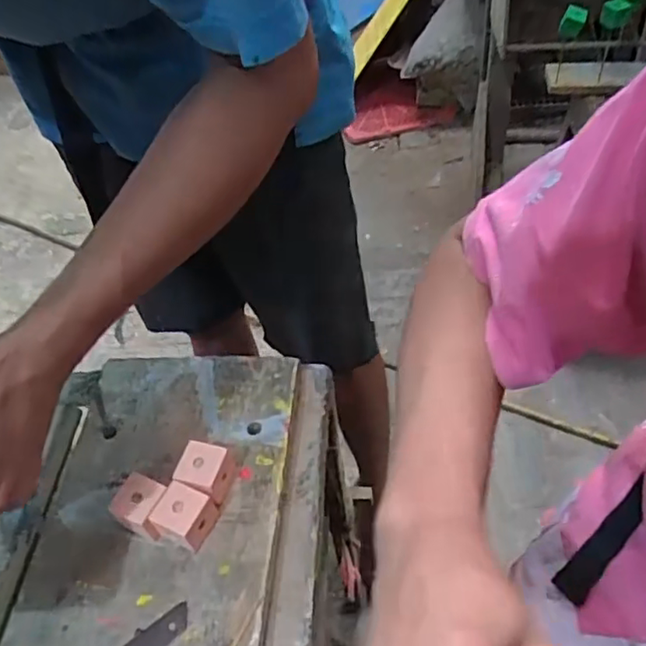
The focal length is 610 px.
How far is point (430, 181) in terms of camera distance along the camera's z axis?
1775mm

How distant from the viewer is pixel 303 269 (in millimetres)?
720

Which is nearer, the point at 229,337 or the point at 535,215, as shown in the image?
the point at 535,215

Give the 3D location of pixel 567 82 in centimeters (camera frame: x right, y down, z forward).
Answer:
(44.4, -43.7, 111.8)

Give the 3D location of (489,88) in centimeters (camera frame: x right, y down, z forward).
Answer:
(43.1, -60.5, 158.5)

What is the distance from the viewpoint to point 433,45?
6.995 feet

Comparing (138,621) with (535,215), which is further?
(138,621)

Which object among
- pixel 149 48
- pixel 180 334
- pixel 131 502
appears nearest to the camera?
pixel 131 502

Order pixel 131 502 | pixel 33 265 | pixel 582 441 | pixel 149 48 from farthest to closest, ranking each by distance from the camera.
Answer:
pixel 33 265 → pixel 582 441 → pixel 149 48 → pixel 131 502

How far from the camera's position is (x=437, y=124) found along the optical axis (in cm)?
201.9

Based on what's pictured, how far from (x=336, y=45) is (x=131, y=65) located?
0.18m

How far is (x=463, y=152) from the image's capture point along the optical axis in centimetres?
185.2

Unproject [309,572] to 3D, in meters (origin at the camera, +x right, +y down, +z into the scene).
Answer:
(-0.010, 0.177, 0.436)

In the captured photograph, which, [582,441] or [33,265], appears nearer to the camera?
[582,441]

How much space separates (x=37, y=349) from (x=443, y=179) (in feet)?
5.31

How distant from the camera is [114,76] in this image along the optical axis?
525 mm

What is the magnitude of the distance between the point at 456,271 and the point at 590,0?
101.8 cm

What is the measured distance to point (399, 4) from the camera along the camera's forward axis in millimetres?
1946

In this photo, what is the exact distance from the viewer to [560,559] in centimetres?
43.7

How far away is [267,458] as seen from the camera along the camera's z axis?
471 millimetres

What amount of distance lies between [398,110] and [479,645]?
206.0cm

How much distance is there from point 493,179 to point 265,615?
1.66 metres

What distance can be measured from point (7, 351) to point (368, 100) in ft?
6.29
